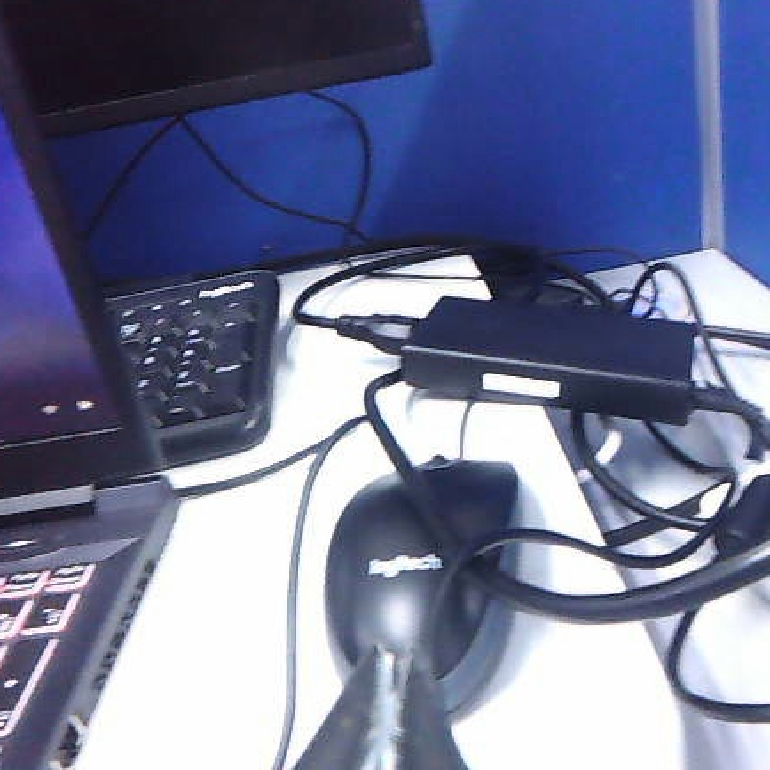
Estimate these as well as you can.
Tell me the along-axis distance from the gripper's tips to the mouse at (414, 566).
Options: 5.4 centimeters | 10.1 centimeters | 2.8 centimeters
10.1 centimeters
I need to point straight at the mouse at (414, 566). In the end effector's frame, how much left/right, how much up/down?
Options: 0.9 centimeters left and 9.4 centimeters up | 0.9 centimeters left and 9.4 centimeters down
0.9 centimeters left and 9.4 centimeters down
